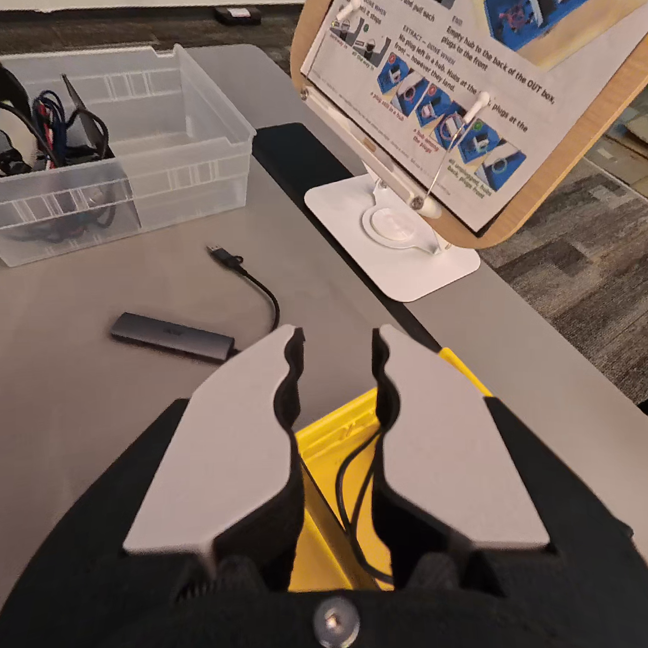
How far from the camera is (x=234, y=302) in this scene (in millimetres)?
435

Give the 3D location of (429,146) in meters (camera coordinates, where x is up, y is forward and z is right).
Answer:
(0.154, 0.351, 0.095)

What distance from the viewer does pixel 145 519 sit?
66 millimetres

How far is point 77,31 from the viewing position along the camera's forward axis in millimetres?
2309

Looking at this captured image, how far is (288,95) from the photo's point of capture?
2.374ft

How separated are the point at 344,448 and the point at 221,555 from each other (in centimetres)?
28.8

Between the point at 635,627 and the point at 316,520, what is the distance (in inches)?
11.19

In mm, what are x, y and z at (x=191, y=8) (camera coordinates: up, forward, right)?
(1985, 2676, -828)

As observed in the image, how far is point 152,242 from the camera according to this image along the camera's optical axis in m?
0.47

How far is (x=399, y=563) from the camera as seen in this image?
0.237 ft

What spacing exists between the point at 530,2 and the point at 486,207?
0.14 m

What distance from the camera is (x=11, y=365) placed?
359 mm

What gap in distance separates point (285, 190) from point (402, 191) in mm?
245

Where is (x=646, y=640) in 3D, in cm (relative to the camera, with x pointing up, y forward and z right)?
(-4.2, 4.7, 4.3)

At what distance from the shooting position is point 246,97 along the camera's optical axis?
69.8 cm

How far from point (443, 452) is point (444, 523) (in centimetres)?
1.6

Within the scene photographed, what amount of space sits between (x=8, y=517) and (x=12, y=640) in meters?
0.32

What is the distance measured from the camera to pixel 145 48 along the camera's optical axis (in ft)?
1.71
